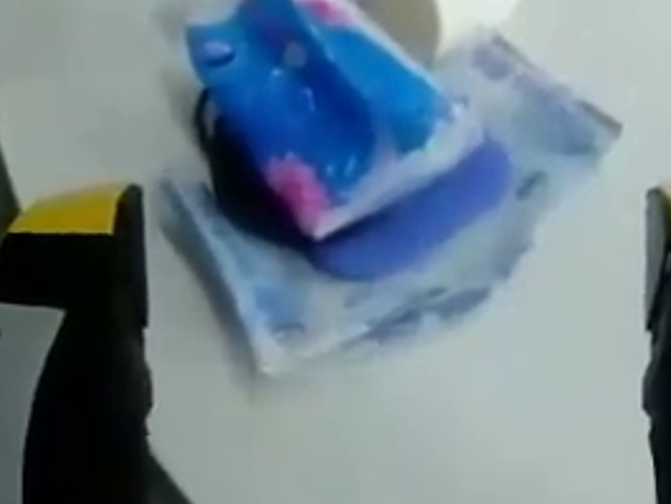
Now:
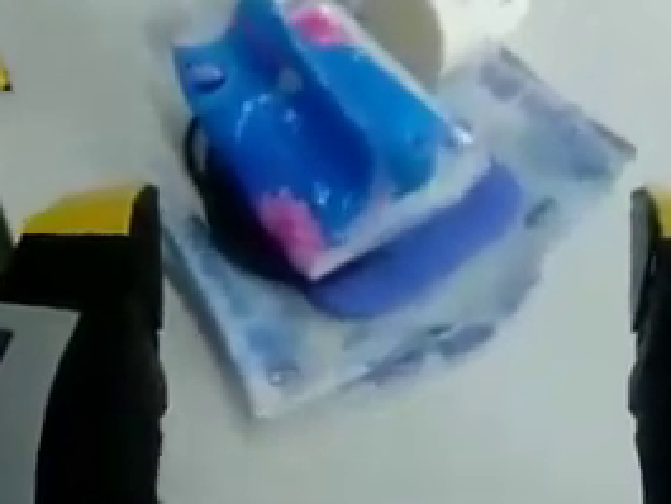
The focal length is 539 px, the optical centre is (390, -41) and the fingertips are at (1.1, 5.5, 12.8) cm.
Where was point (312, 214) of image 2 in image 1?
[318, 176]
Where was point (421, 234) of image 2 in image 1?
[421, 199]
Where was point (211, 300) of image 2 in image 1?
[220, 260]
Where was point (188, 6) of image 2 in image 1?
out of view
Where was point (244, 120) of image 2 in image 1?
[253, 91]
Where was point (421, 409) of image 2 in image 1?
[420, 368]
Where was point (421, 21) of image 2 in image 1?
[420, 6]
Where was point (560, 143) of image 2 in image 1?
[551, 121]
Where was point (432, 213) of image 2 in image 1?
[431, 180]
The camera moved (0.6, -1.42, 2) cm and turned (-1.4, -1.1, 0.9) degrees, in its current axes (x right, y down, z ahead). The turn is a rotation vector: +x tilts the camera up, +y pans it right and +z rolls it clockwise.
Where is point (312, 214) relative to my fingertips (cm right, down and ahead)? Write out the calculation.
Match in image 1: (318, 176)
Lens distortion: too large to triangulate
Estimated depth: about 19.3 cm
Right of the camera: about -3.0 cm
Down from the camera: about 10.0 cm
Offset = (right, down, depth) - fingertips = (-3.0, 10.0, 19.3) - (1.1, 5.5, 12.8) = (-4.1, 4.5, 6.5) cm
Between the fingers? no
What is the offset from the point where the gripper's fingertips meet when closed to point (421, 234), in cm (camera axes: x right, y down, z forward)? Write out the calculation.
Match in image 1: (421, 199)
Lens distortion: too large to triangulate
Estimated depth: about 21.8 cm
Right of the camera: about 1.4 cm
Down from the camera: about 12.3 cm
Offset = (right, down, depth) - fingertips = (1.4, 12.3, 21.8) - (1.1, 5.5, 12.8) = (0.3, 6.8, 9.0) cm
Between the fingers? no
